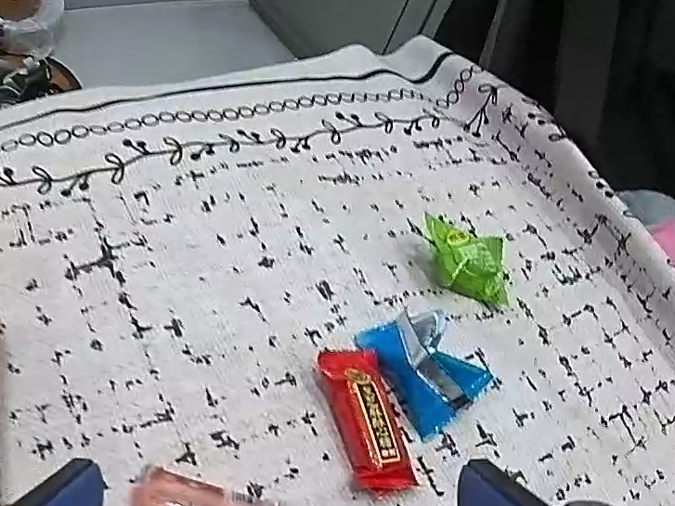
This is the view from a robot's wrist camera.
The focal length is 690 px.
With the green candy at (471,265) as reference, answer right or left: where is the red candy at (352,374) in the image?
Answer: left
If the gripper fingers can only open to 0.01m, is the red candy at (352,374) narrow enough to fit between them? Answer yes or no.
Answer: no
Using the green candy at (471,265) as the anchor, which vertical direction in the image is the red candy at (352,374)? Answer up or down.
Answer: down
